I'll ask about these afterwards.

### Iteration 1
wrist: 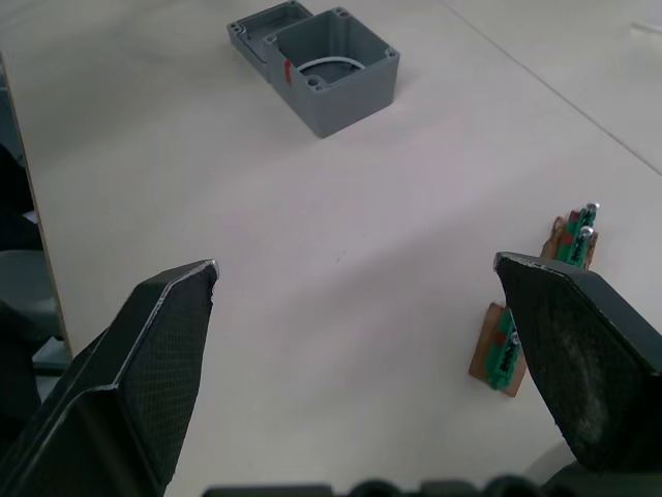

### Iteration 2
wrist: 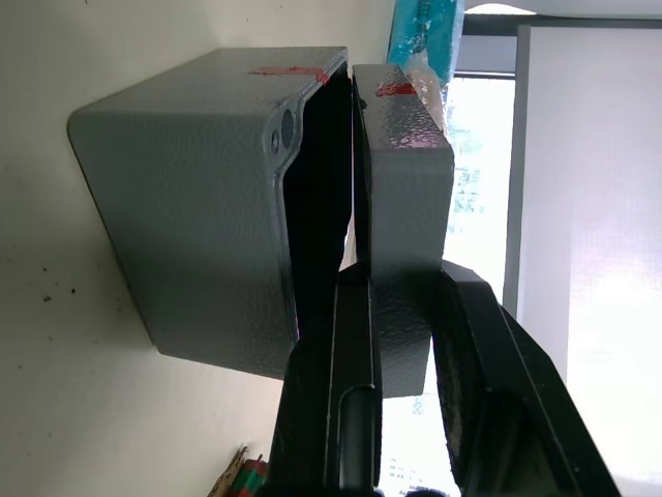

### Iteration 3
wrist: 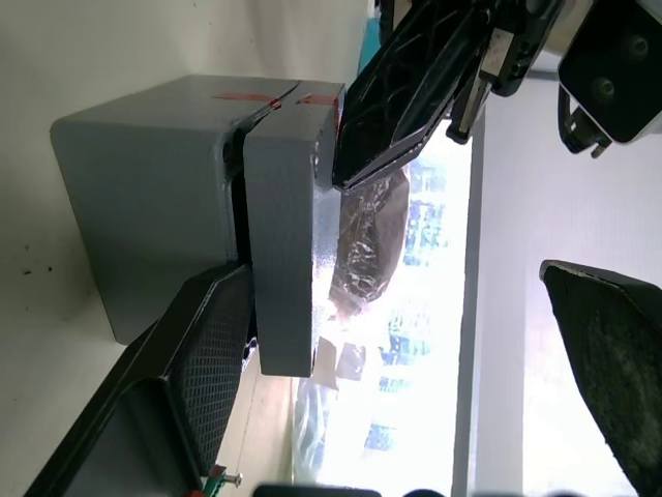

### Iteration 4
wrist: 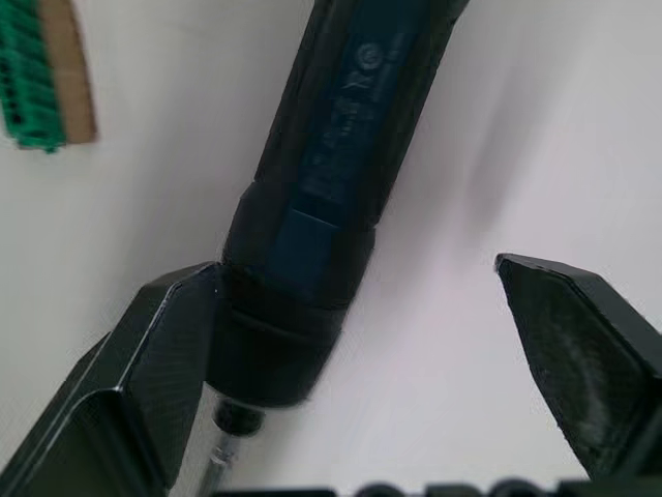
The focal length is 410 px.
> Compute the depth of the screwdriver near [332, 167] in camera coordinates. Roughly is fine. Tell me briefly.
95 mm from the camera.
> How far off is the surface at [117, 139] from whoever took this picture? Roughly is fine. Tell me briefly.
Somewhere near 122 mm.
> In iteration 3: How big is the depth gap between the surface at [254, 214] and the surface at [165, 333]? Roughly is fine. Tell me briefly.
By about 27 mm.
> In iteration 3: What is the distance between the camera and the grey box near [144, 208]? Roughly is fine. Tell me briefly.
Estimated at 89 mm.
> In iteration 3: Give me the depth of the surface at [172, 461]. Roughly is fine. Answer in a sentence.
It's about 65 mm away.
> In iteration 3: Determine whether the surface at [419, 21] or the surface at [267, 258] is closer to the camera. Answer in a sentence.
The surface at [267, 258] sits closer.
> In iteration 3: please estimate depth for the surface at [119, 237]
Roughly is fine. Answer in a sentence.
It's 94 mm away.
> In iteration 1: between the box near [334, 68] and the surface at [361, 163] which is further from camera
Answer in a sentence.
I think the box near [334, 68].
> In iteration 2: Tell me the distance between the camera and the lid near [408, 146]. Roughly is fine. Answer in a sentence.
Its depth is about 76 mm.
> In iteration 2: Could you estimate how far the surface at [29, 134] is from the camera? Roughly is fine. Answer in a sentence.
Its depth is about 68 mm.
